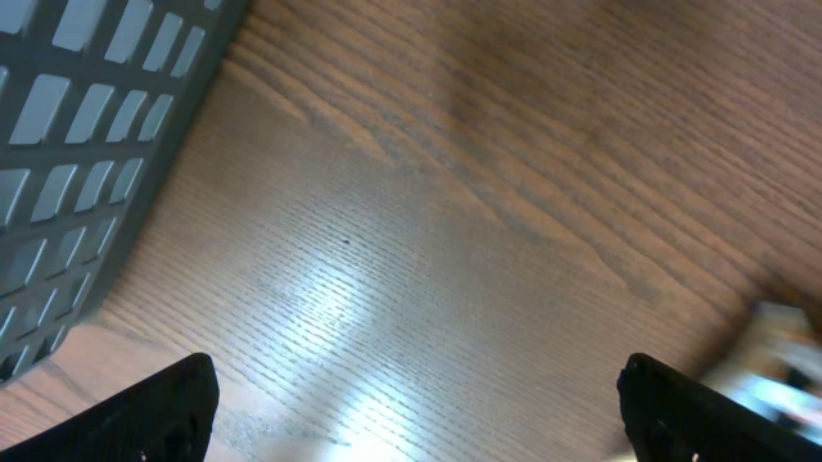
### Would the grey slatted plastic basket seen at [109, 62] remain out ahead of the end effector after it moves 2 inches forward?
Yes

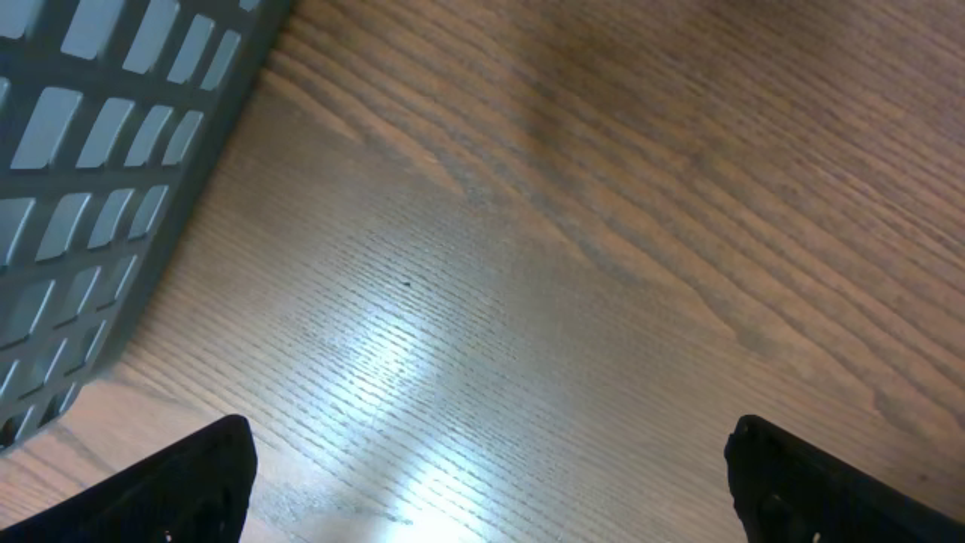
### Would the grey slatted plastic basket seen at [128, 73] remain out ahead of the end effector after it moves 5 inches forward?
No

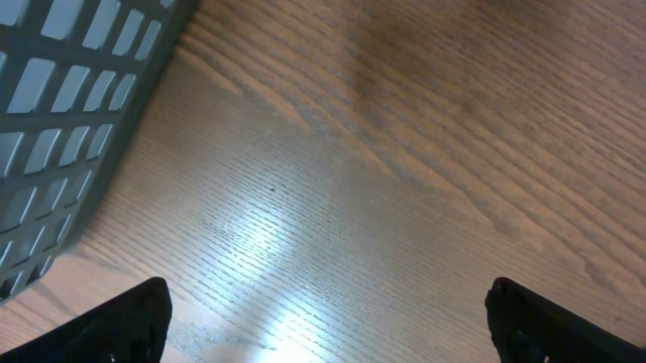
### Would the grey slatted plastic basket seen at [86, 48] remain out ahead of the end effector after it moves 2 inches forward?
Yes

